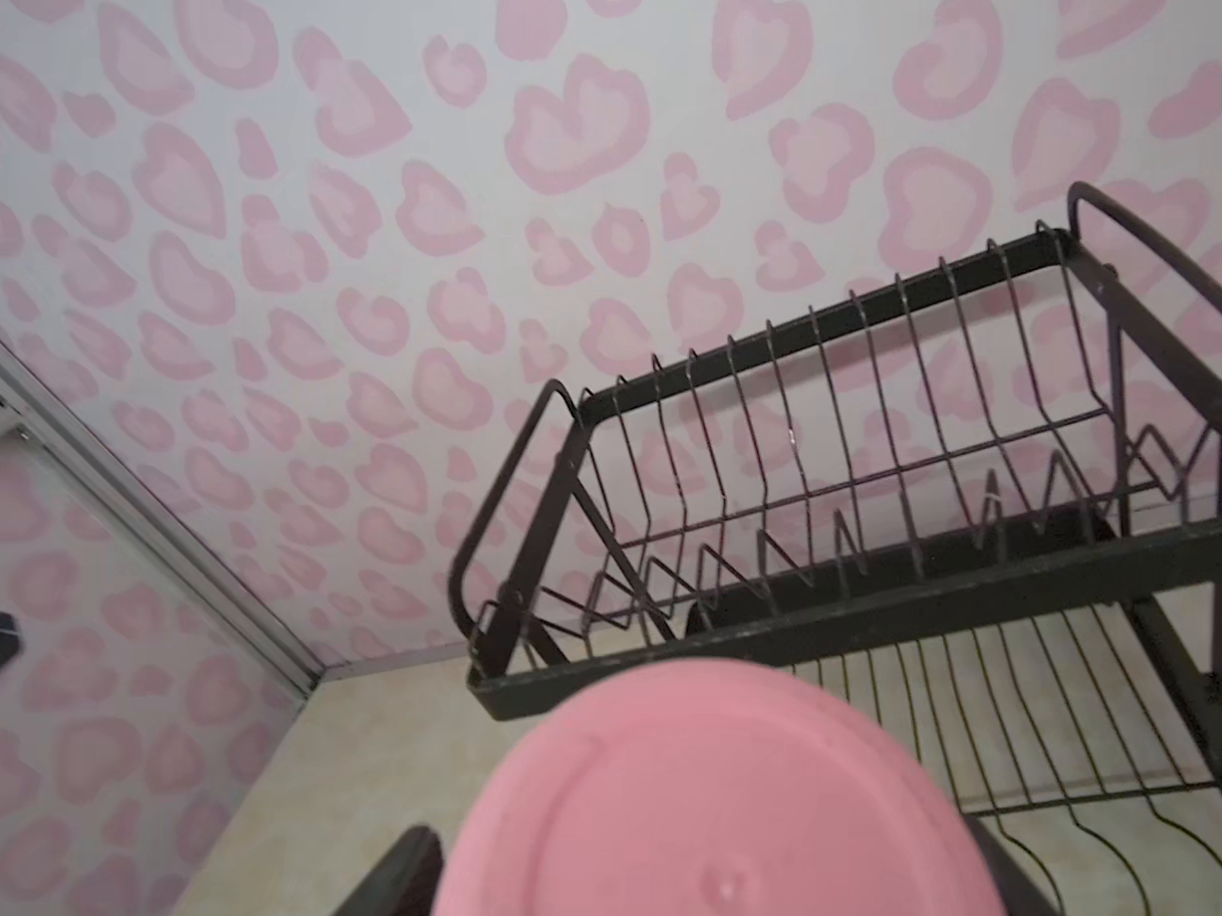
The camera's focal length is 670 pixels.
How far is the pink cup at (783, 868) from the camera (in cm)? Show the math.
True span ≈ 5.7 cm
Endpoints: (445, 868), (985, 868)
Apparent span = 985 - 445 = 540 px
Distance = focal length * true span / apparent span = 670 * 5.7 / 540 = 7.1 cm
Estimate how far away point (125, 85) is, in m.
0.46
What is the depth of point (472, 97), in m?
0.43
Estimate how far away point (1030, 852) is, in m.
0.33
